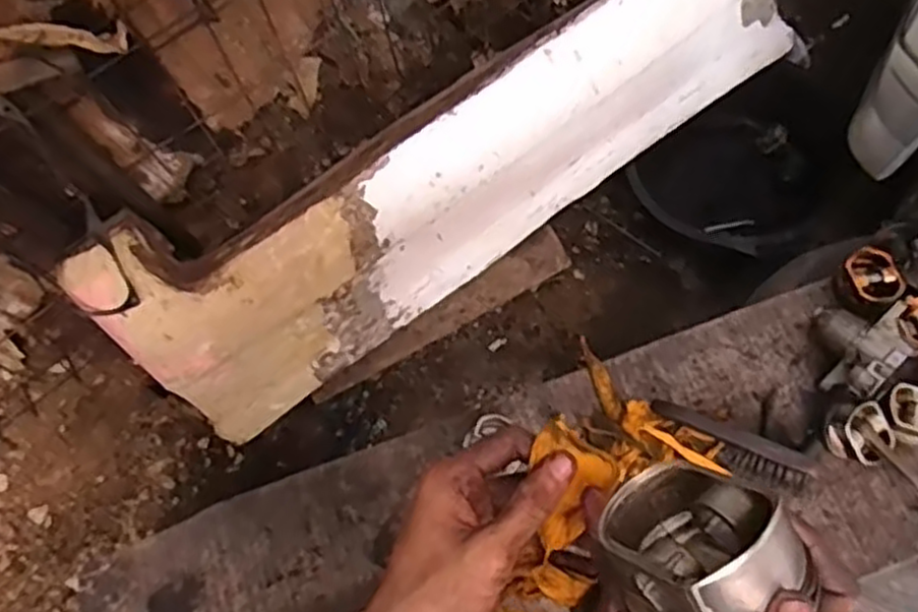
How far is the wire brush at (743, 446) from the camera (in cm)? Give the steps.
Edges: (651, 409), (812, 472)
True size parallel to the image plane ~ 20.3 cm
Size in pixels = sqrt((812 - 651)**2 + (472 - 409)**2) = 173 px
Focal length ~ 740 px
Distance = focal length * true size / size in pixels = 740 * 20.3 / 173 = 86.8 cm
